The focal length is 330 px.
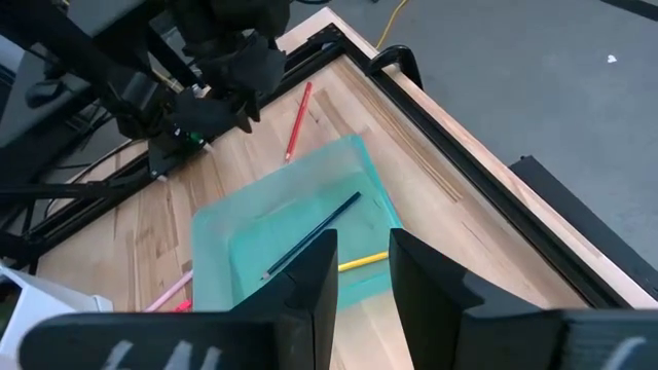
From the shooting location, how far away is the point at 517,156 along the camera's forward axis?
4.340 feet

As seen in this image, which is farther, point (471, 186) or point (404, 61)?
point (404, 61)

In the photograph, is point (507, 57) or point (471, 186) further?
point (507, 57)

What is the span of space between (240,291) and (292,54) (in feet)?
1.511

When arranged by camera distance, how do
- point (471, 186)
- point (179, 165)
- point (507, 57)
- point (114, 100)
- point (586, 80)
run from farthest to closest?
point (507, 57) > point (586, 80) > point (179, 165) > point (114, 100) > point (471, 186)

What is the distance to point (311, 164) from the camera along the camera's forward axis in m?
0.461

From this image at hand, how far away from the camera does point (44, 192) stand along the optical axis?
57.6 centimetres

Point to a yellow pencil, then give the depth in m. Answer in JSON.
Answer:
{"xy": [361, 262], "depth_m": 0.404}

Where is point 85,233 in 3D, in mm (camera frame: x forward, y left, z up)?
(642, 486, -93)

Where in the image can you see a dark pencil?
(307, 236)

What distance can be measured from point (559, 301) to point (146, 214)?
0.632 meters

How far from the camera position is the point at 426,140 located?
18.17 inches

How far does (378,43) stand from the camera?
79.11 inches

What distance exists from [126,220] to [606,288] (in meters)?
0.706

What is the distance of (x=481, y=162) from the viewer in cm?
40.3

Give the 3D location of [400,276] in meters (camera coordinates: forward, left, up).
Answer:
(0.093, -0.018, -0.025)

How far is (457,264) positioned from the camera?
79 millimetres

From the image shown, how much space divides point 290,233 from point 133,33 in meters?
0.780

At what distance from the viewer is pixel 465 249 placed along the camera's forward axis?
368 millimetres
